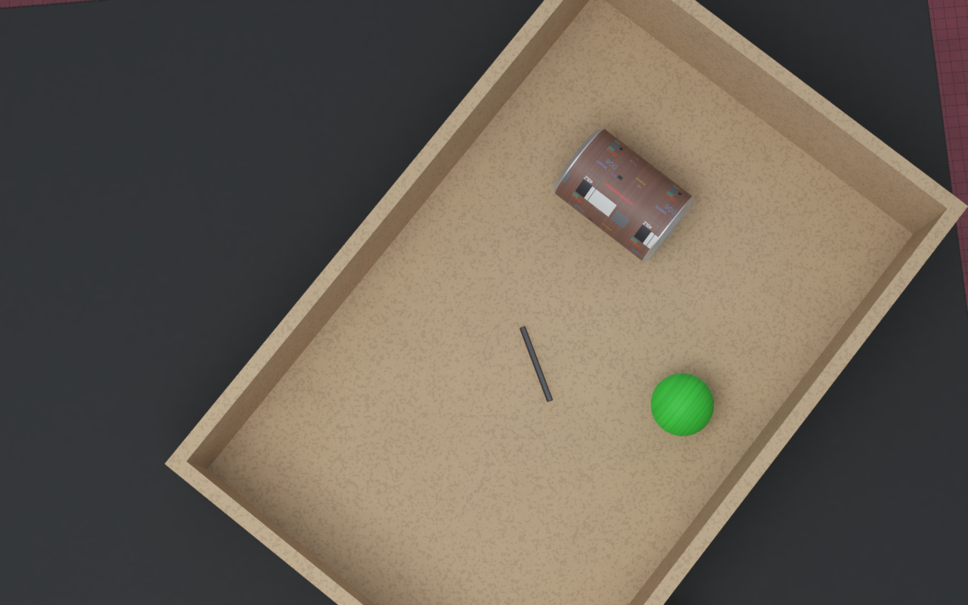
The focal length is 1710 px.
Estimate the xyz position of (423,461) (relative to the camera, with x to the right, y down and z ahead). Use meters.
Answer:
(-0.055, 0.145, 1.558)

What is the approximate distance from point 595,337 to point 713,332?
109mm

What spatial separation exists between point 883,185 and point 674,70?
22.6cm

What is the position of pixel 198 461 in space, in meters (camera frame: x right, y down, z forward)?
(-0.249, 0.139, 1.491)

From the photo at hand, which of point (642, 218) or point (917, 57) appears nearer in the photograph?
point (642, 218)

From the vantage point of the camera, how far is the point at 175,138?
63.20 inches

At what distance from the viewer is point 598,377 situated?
61.83 inches

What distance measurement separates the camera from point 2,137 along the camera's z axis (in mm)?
1605

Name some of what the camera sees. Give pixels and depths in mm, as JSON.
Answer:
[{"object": "can", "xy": [622, 194], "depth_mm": 1521}]

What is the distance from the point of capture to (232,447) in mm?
1559

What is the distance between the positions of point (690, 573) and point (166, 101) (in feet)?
2.144

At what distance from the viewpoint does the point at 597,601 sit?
5.053 ft

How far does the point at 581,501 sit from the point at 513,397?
113 millimetres

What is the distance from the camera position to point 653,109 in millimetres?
1609

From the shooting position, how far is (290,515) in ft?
5.087

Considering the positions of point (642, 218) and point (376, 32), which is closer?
point (642, 218)

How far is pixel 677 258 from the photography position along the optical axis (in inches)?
62.50
